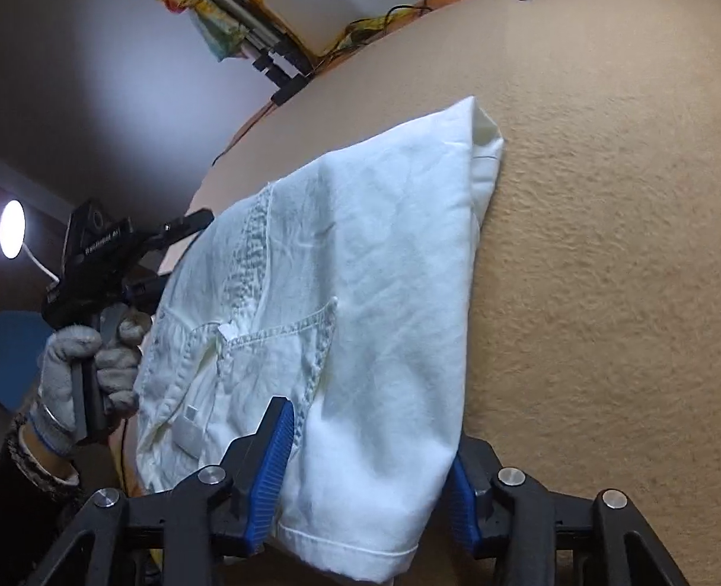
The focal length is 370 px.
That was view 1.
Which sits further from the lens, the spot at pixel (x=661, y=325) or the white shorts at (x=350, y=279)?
Comparing the white shorts at (x=350, y=279) with the spot at pixel (x=661, y=325), the object at greater depth is the white shorts at (x=350, y=279).

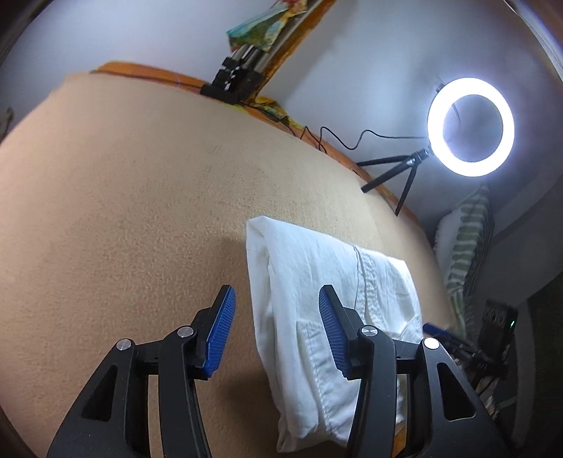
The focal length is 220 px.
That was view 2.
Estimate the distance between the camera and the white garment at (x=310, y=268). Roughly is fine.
Relative to the camera, the white garment at (x=310, y=268) sits at a depth of 7 inches.

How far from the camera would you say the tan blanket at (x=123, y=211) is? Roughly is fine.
The tan blanket at (x=123, y=211) has a depth from the camera of 5 inches.

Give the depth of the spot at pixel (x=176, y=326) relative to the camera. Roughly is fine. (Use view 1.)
Along the camera's viewing axis, the spot at pixel (x=176, y=326) is 8 inches out.

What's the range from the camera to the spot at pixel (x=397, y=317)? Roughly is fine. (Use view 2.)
Relative to the camera, the spot at pixel (x=397, y=317) sits at a depth of 9 inches.

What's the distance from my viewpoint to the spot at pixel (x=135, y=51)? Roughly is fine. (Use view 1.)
The depth of the spot at pixel (x=135, y=51) is 19 inches.

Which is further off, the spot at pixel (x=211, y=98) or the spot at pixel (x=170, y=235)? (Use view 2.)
Between the spot at pixel (x=211, y=98) and the spot at pixel (x=170, y=235), the object deeper in the scene is the spot at pixel (x=211, y=98).

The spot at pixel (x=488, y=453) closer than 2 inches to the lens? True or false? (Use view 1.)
False

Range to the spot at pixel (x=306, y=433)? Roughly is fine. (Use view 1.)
Measured from the camera, the spot at pixel (x=306, y=433) is 5 inches away.

